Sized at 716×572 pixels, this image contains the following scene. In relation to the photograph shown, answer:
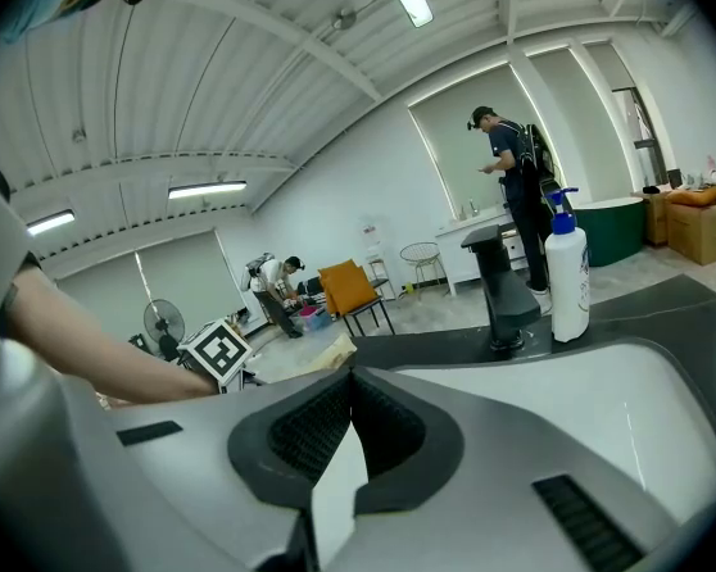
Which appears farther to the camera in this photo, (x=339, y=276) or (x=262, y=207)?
(x=262, y=207)

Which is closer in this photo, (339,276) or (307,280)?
(339,276)

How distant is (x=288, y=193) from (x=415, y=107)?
277.8 cm

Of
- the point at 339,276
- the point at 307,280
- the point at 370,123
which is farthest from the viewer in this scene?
the point at 307,280

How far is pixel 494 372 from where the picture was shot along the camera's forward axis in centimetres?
25.5

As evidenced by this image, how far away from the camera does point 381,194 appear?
8.737 ft

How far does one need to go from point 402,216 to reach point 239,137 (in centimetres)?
252.1

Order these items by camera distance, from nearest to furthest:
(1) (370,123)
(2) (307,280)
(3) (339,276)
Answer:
(3) (339,276) < (1) (370,123) < (2) (307,280)

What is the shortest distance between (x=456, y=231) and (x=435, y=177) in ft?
2.94

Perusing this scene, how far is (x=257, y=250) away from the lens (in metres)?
4.28

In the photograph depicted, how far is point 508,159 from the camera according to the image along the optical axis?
1.11 meters

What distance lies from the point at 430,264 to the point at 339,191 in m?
1.88

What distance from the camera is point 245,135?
1889mm

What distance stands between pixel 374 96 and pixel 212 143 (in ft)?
7.13

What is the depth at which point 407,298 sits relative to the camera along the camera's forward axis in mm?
2709

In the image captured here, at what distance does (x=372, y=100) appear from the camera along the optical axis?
1.98m

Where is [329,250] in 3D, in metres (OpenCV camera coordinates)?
(-0.533, -0.649, 3.486)

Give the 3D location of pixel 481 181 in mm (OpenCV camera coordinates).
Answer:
(1570, -1286, 1997)

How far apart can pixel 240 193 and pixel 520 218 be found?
4.59 metres

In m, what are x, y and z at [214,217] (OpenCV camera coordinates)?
(-3.178, -1.490, 3.509)

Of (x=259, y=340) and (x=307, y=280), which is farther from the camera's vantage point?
(x=307, y=280)

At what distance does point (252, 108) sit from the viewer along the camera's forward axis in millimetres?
1490

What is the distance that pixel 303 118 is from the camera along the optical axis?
207.8 centimetres
